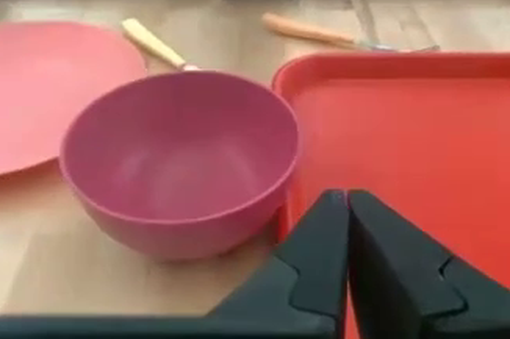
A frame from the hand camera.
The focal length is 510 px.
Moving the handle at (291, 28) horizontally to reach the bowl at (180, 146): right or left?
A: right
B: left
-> B
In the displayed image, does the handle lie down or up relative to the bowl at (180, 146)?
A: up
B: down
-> A
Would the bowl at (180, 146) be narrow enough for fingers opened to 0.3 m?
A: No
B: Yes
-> B
